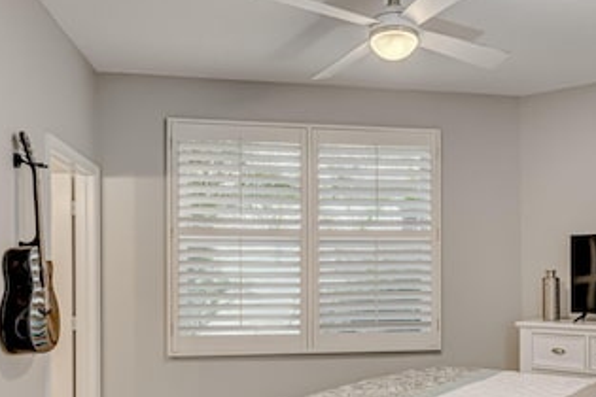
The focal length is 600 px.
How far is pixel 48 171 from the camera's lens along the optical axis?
3410 millimetres

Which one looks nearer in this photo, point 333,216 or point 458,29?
point 458,29

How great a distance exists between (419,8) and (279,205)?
2.09m

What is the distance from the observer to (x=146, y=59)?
4.13m

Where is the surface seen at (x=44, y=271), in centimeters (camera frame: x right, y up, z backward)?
(-119, -36, -299)

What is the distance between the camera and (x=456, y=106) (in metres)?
4.60

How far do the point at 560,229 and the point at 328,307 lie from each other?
185 centimetres

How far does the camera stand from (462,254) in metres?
4.46

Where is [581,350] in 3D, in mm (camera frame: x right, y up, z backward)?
(1879, -1002, -3710)

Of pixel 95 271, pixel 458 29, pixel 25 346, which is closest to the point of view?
pixel 25 346

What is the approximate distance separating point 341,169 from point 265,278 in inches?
38.2

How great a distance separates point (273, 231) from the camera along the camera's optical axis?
4.33 meters

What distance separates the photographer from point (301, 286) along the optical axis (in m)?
4.29

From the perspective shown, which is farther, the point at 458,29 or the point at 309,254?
the point at 309,254

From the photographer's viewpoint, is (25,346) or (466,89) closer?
(25,346)

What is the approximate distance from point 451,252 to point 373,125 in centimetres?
111

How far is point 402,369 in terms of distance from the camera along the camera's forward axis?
14.0 ft

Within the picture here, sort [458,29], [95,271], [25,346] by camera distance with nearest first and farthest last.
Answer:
[25,346] → [458,29] → [95,271]

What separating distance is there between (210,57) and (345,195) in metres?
1.30

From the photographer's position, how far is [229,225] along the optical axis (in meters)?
4.31

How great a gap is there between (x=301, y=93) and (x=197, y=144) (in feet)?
2.74

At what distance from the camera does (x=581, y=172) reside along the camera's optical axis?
4.29m

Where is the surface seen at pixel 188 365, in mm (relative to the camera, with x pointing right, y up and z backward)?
(-756, -1176, -4193)
